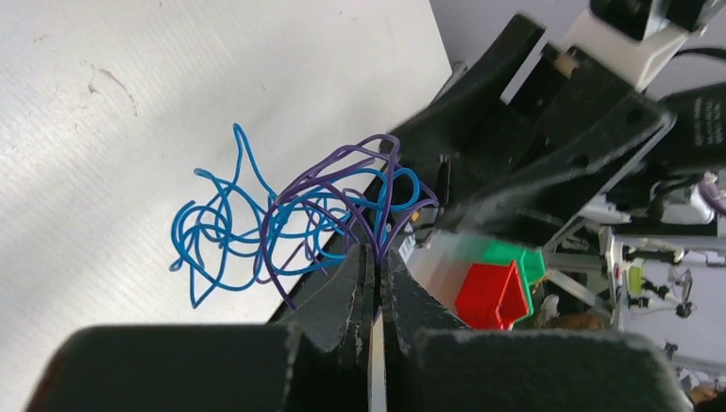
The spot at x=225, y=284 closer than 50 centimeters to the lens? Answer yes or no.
yes
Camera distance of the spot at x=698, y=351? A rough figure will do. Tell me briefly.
Roughly 353 centimeters.
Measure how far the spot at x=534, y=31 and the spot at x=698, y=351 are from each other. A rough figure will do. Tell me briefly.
Close to 465 centimeters.
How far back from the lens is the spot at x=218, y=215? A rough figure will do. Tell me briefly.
Around 34 centimeters.
